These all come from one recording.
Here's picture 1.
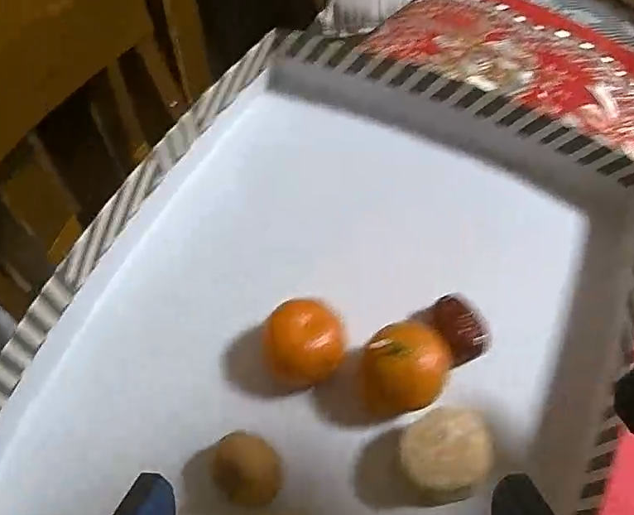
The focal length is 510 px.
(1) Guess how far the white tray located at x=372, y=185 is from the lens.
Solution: 10.1 in
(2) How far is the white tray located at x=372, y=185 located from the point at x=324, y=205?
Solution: 1.1 in
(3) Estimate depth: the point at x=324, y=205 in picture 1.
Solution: 9.8 in
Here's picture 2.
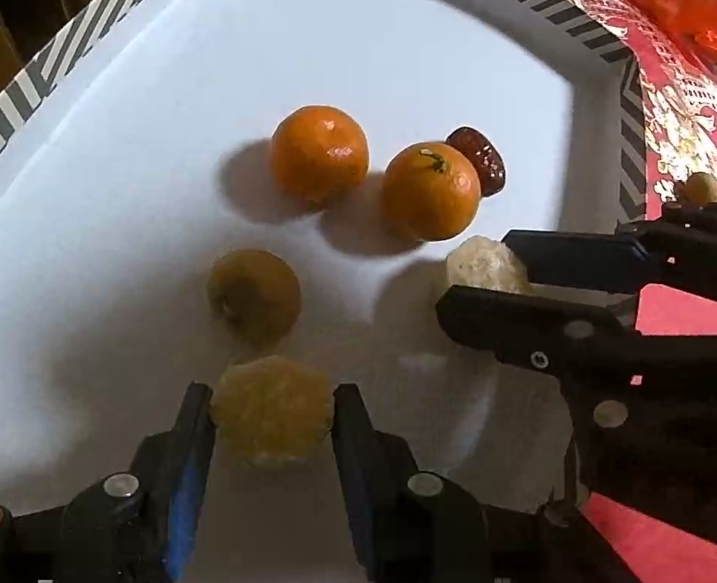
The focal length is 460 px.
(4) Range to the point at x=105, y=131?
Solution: 5.7 in
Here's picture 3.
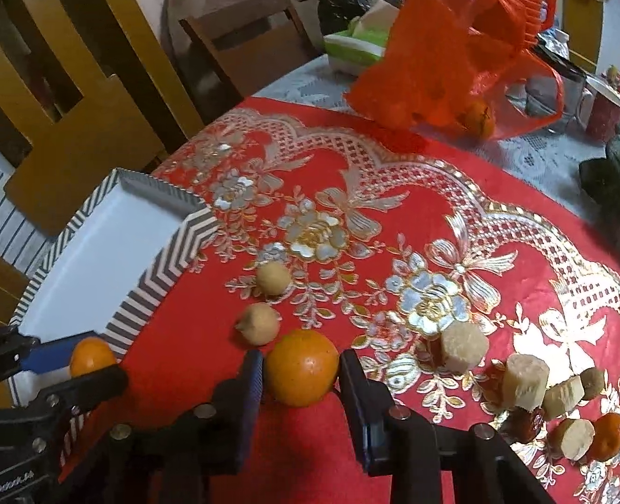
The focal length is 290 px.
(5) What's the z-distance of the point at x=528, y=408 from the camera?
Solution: 4.4 in
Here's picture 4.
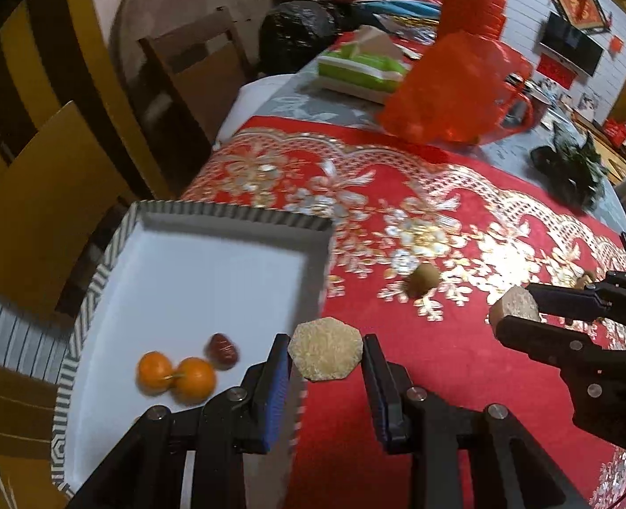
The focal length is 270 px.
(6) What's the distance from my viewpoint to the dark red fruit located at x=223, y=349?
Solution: 7.5 in
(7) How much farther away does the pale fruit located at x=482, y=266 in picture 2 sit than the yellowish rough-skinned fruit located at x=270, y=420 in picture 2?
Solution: 1.6 in
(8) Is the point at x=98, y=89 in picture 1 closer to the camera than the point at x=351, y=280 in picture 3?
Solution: Nope
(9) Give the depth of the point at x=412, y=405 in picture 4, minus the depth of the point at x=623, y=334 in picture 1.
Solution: -4.6 in
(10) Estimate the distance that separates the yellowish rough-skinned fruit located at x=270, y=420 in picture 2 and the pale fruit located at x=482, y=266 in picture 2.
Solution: 3.3 in
